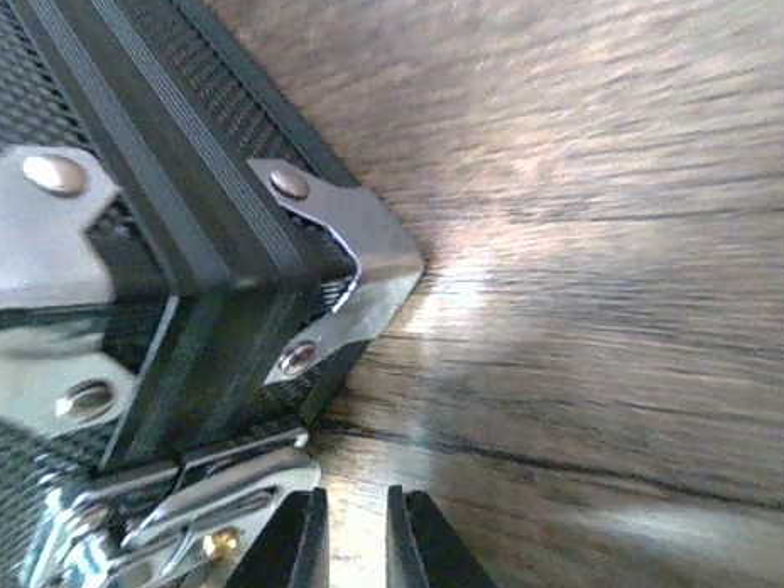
left or right of the gripper, the silver hinge at pixel [117, 538]? Reply in plain English. Confirmed: left.
I want to know how far the silver hinge at pixel [117, 538] is from the camera. I need it in millimetres. Reply in plain English. The camera is 83 mm from the silver hinge at pixel [117, 538].
